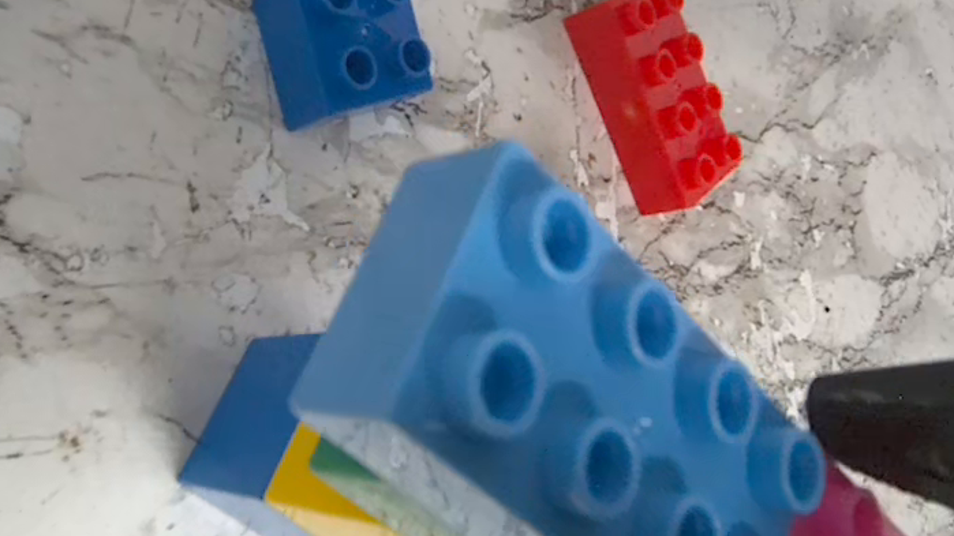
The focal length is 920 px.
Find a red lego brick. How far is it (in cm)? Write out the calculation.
Location: (638, 49)
Opposite edges: (604, 118), (704, 78)
Span in pixels = √((704 - 604)² + (118 - 78)²) = 108 px
Real span ≈ 3.5 cm
Distance = focal length × real span / span in pixels = 920 × 3.5 / 108 = 29.8 cm
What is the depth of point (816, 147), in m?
0.364
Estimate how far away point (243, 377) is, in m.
0.193
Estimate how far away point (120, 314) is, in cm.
18.6
